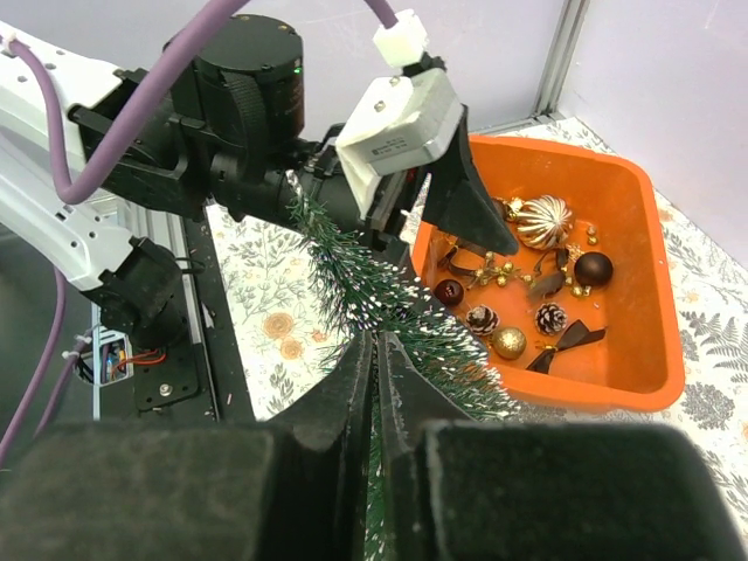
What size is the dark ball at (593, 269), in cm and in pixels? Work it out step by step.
Real span ~ 4.6 cm
Endpoints: (593, 251), (593, 286)
Apparent span = 286 - 251 = 35 px
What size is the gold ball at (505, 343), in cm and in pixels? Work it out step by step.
Real span ~ 3.9 cm
Endpoints: (492, 343), (526, 343)
Apparent span = 526 - 492 = 34 px
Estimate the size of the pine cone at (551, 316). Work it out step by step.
Real span ~ 3.9 cm
Endpoints: (551, 303), (551, 334)
Apparent span = 334 - 303 = 31 px
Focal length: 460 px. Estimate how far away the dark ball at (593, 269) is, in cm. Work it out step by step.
Distance from the camera = focal length * real span / apparent span = 460 * 4.6 / 35 = 60.5 cm
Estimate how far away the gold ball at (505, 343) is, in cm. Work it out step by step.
Distance from the camera = focal length * real span / apparent span = 460 * 3.9 / 34 = 52.8 cm
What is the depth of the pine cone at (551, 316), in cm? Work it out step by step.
Distance from the camera = focal length * real span / apparent span = 460 * 3.9 / 31 = 57.9 cm
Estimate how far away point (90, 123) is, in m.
0.268
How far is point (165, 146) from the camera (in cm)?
27.9
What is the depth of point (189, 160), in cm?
27.8
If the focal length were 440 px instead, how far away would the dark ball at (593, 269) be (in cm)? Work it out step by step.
Distance from the camera = focal length * real span / apparent span = 440 * 4.6 / 35 = 57.8 cm
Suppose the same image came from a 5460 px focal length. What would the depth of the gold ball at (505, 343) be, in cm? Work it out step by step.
Distance from the camera = focal length * real span / apparent span = 5460 * 3.9 / 34 = 626.3 cm
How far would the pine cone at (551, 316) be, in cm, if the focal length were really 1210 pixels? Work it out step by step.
Distance from the camera = focal length * real span / apparent span = 1210 * 3.9 / 31 = 152.2 cm
